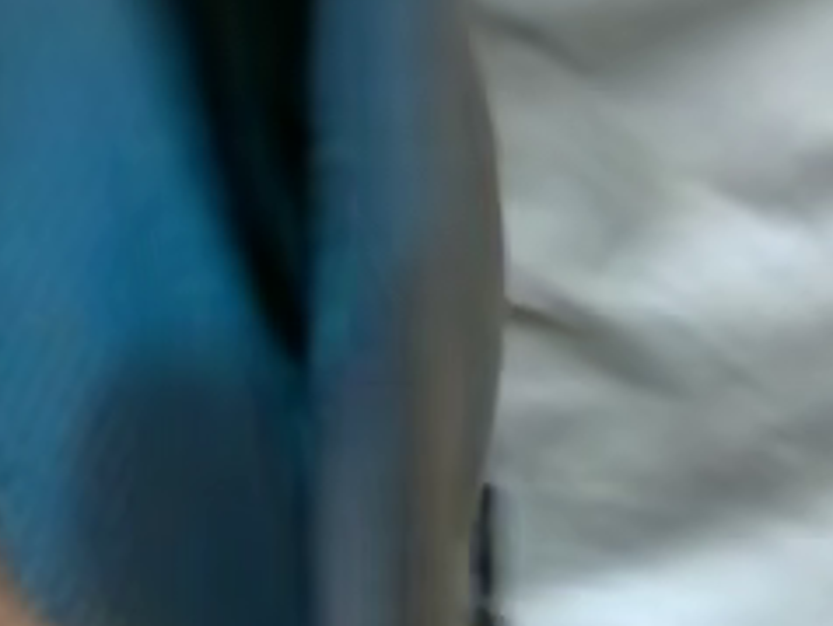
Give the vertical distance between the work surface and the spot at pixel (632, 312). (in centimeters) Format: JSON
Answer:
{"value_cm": 0.0}
